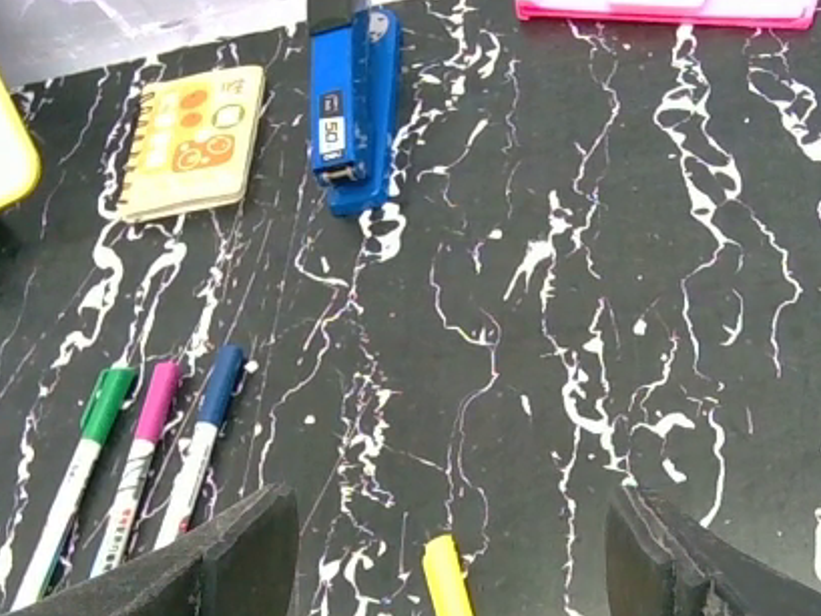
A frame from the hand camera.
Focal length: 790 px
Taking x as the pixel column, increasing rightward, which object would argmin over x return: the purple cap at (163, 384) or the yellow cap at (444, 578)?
The purple cap
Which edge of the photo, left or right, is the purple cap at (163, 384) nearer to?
Left
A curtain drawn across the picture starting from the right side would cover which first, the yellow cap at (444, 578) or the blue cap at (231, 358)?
The yellow cap
